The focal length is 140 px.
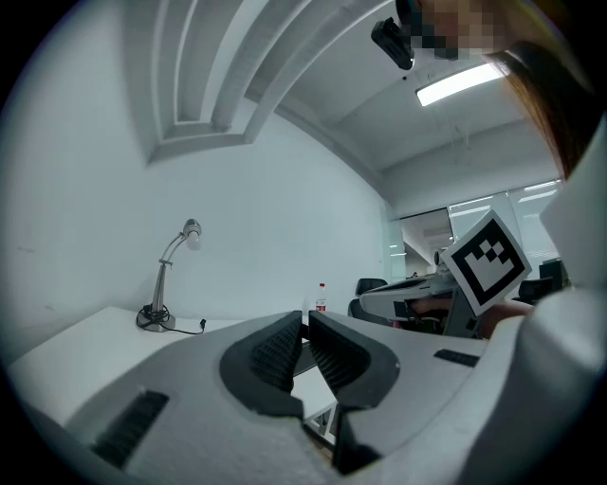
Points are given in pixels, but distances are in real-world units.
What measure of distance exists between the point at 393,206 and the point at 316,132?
1.887 metres

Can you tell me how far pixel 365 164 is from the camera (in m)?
2.308

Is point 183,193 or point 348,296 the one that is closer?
point 183,193

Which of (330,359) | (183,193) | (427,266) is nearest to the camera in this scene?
(330,359)

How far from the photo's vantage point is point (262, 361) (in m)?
0.058

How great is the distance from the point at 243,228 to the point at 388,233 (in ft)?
6.817

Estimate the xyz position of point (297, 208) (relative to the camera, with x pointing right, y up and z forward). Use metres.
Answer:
(-0.050, 0.238, 1.016)

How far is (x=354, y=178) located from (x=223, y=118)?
1503 mm

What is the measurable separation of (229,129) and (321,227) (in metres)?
0.999

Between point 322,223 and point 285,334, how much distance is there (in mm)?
1110

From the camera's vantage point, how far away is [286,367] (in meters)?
0.078

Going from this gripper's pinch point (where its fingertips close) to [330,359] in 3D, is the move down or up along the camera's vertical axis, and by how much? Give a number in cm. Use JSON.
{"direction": "down", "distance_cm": 2.1}

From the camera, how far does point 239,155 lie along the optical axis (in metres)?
0.805

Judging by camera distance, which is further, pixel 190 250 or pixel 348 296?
pixel 348 296

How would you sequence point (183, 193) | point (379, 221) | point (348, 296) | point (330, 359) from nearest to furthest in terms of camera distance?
point (330, 359) < point (183, 193) < point (348, 296) < point (379, 221)

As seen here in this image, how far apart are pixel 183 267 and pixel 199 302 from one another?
0.601 feet

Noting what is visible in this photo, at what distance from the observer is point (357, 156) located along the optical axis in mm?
2166

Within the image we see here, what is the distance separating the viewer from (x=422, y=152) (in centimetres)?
210.9

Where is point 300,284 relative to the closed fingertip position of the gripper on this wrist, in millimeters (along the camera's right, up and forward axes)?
(-35, -234, 821)

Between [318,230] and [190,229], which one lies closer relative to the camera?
[190,229]

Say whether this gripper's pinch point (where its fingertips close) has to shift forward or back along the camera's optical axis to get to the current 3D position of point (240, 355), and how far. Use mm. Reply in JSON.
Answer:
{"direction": "back", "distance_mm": 60}

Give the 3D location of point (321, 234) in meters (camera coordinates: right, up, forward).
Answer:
(0.132, 0.058, 1.119)

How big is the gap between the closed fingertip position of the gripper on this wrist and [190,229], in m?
0.454

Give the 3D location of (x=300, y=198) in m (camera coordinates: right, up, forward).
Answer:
(-0.030, 0.327, 1.050)

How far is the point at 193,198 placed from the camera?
61.9 centimetres

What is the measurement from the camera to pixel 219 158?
0.726 metres

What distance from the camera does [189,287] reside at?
54.9cm
